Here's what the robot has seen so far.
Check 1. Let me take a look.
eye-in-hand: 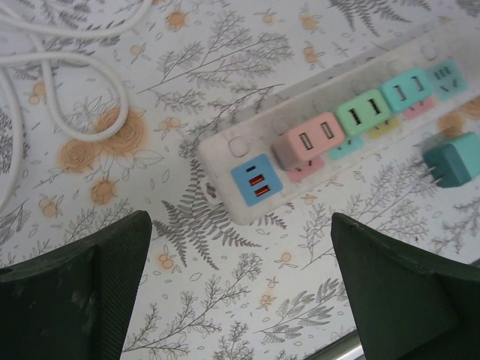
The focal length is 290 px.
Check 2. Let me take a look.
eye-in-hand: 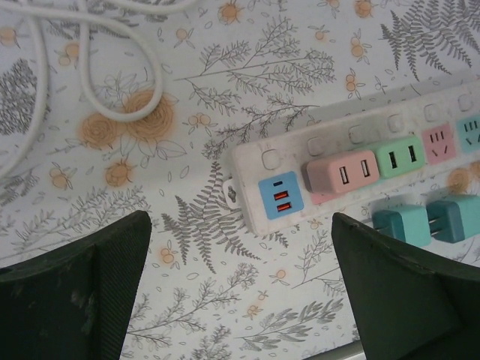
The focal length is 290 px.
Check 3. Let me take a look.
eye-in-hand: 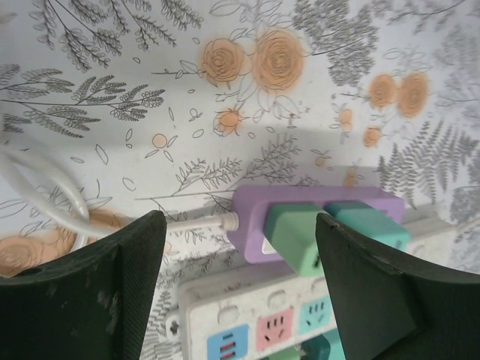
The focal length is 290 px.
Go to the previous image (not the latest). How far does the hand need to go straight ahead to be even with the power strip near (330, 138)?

4 in

